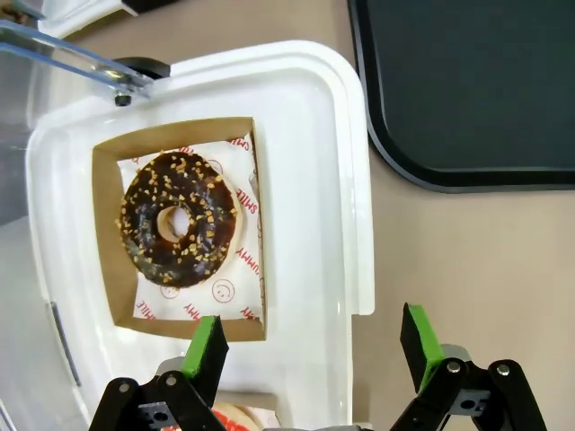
[request] Between the black tray seen at (467, 89) and the spot at (526, 156), how far is it, in cm?
[reply] 6.8 centimetres
[request] Which one is more in the foreground, the spot at (113, 405) or the donut seen at (177, 220)?
[reply] the spot at (113, 405)
[request] By how much does the camera's distance to the spot at (77, 43) exceed its distance to the black tray seen at (467, 89), in cm?
[reply] 4.8 centimetres
[request] Give me the direct distance from the spot at (201, 334) to the donut seen at (177, 220). In cm, please.
[reply] 13.3 centimetres
[request] What is the distance between the spot at (113, 405) and the spot at (403, 321), measured point to point, in cm?
[reply] 12.5 centimetres
[request] Which one is closer to the lens, the spot at (201, 334) or the spot at (384, 366), in this image?
[reply] the spot at (201, 334)
[request] Give me the range from the camera to the spot at (169, 268). In cm, please.
[reply] 20.6 centimetres
